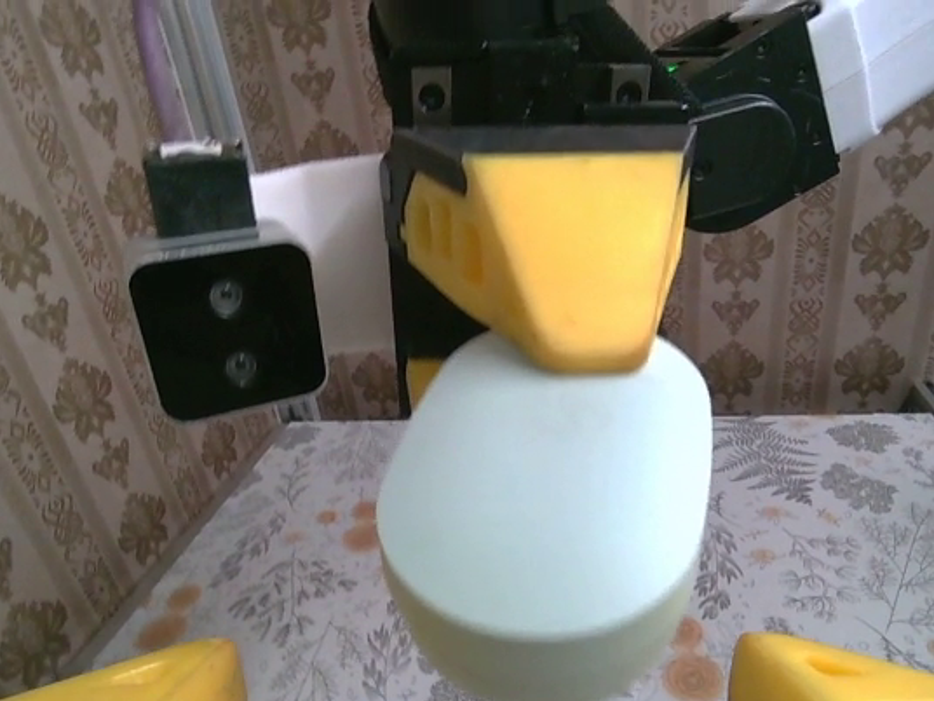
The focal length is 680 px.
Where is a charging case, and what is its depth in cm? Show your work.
Position in the image: (542, 497)
Endpoints: (378, 518), (702, 528)
Span in pixels = sqrt((702 - 378)**2 + (528 - 518)**2) = 324 px
Physical span ~ 3.6 cm
Distance from the camera = focal length * physical span / span in pixels = 680 * 3.6 / 324 = 7.6 cm
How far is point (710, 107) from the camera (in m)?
0.216
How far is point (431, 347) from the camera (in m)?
0.166
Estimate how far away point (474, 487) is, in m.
0.079
